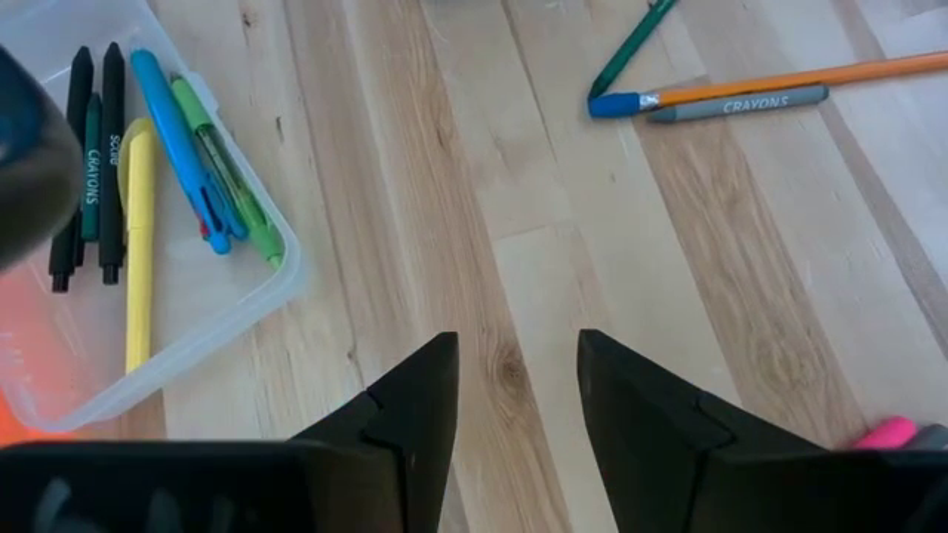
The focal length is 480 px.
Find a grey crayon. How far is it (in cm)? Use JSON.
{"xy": [808, 95], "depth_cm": 23.6}
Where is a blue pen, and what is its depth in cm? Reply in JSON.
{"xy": [202, 193], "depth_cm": 24.0}
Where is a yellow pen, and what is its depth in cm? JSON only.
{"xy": [139, 142], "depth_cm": 24.7}
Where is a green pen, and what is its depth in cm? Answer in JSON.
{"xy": [264, 236], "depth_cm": 23.8}
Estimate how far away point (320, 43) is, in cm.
27.3
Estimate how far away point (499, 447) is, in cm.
21.5
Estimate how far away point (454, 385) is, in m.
0.095
